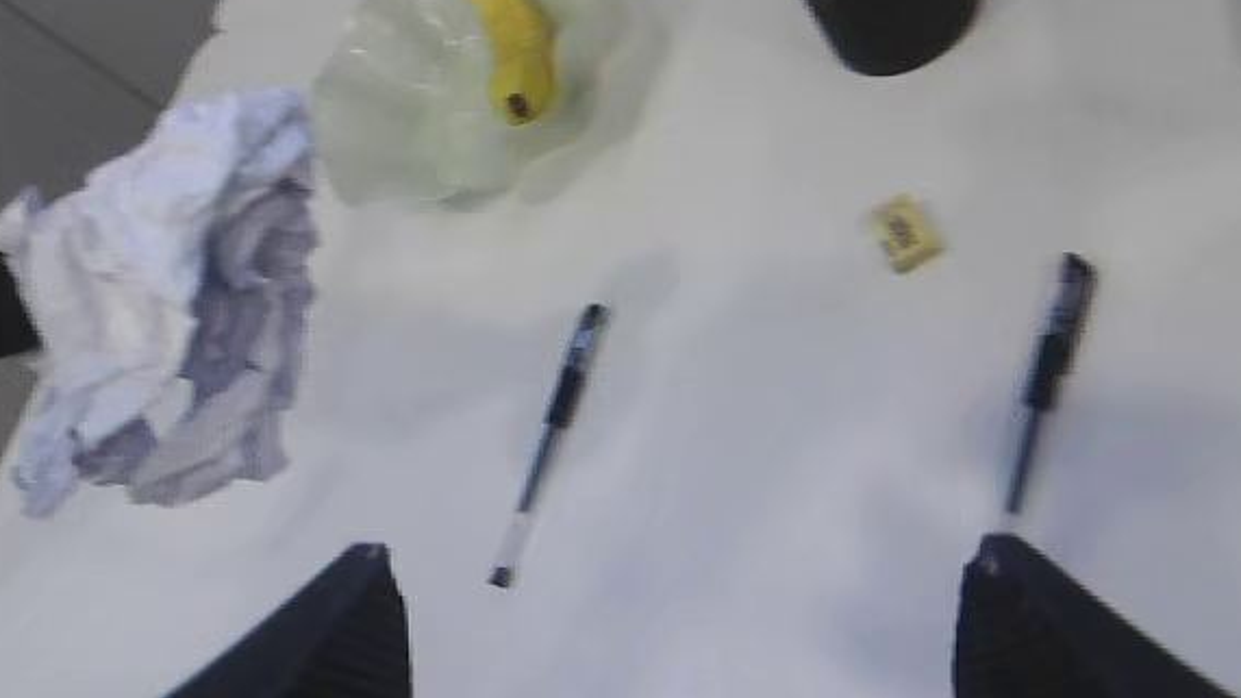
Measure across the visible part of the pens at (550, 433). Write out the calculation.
Real span ≈ 15.1 cm
Endpoints: (494, 586), (599, 305)
Span in the image = sqrt((599 - 494)^2 + (586 - 305)^2) = 300 px
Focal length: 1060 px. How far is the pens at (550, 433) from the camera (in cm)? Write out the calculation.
Distance from the camera = focal length * real span / span in the image = 1060 * 15.1 / 300 = 53.4 cm
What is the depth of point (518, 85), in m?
0.567
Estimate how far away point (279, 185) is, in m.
0.238
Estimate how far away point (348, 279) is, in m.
0.693
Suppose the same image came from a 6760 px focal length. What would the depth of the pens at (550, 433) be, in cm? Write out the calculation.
Distance from the camera = focal length * real span / span in the image = 6760 * 15.1 / 300 = 340.3 cm
